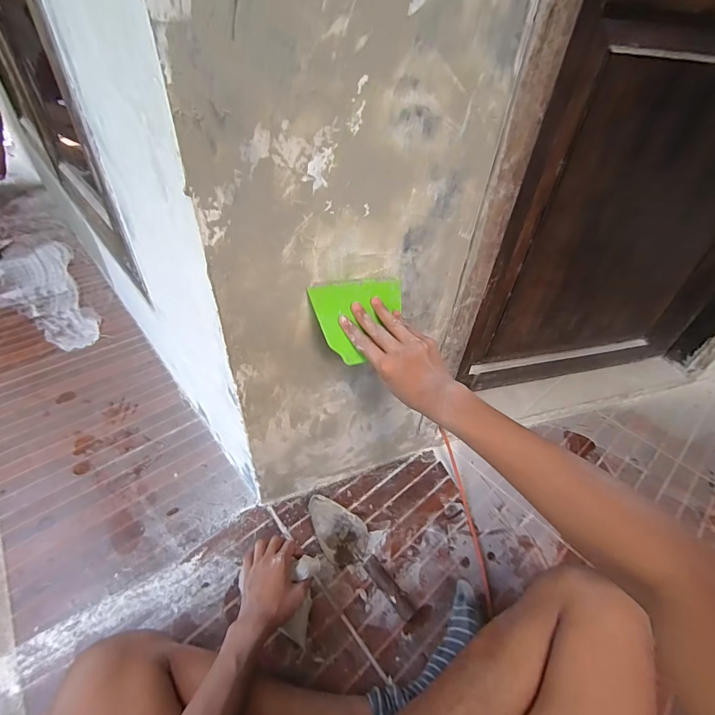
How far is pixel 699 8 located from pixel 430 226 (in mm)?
471

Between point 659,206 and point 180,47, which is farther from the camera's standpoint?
point 659,206

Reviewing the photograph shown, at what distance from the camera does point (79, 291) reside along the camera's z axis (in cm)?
134.4

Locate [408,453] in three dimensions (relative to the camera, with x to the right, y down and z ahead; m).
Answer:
(0.119, 0.222, 0.841)

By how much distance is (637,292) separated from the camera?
89.1 cm

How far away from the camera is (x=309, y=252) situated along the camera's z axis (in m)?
0.42

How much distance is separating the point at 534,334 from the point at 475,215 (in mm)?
506

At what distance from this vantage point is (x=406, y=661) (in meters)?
0.56

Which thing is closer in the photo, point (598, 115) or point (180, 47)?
point (180, 47)

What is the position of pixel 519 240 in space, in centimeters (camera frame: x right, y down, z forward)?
(29.7, -21.5, 66.8)

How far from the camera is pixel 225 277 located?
0.40 meters

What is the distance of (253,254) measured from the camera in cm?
39.6

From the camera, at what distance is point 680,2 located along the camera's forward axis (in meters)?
0.47

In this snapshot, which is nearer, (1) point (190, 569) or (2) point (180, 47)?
(2) point (180, 47)

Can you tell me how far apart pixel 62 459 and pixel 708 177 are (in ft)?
4.79

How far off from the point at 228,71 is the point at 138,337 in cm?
104.8

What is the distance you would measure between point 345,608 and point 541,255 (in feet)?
2.40

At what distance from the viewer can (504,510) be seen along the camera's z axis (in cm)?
74.3

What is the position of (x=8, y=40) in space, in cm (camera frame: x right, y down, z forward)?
(-92.3, -84.1, 96.1)

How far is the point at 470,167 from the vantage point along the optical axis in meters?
0.43

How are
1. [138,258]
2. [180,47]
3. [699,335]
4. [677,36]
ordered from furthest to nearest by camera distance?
1. [699,335]
2. [138,258]
3. [677,36]
4. [180,47]

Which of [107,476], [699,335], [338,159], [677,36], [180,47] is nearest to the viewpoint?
[180,47]

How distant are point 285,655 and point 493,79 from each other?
0.81 metres
